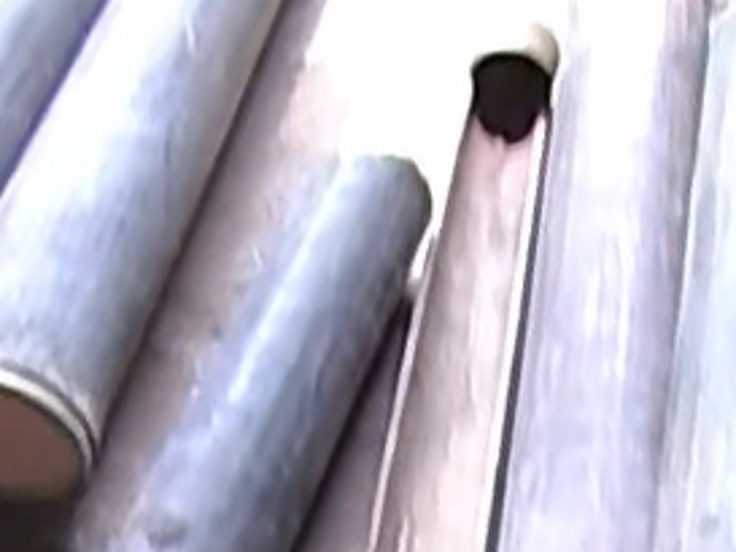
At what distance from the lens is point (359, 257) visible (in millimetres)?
781

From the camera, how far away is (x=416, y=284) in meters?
0.816

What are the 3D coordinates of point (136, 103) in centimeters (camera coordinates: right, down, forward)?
(-10.4, -7.8, 79.8)

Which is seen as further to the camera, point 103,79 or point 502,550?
point 103,79

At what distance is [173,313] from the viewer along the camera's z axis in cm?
81.6

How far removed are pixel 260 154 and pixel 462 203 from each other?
10.5 cm

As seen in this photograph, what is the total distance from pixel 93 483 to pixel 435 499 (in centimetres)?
14.2

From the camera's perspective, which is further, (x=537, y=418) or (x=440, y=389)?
(x=440, y=389)

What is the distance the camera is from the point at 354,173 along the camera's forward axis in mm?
799

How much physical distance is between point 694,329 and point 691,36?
0.764 ft

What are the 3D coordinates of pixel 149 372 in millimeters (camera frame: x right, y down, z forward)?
(-98, 43, 796)

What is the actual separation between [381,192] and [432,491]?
5.58 inches

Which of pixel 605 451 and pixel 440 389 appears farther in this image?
pixel 440 389

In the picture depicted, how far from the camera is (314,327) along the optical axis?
0.732 m

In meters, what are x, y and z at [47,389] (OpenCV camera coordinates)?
(-0.123, 0.043, 0.684)

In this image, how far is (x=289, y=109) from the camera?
916 millimetres

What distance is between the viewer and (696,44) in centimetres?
86.3

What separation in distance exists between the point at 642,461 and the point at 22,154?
0.318 m

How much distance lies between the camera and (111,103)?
2.613 feet

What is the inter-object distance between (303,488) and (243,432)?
0.131 ft

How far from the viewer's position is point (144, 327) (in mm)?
794
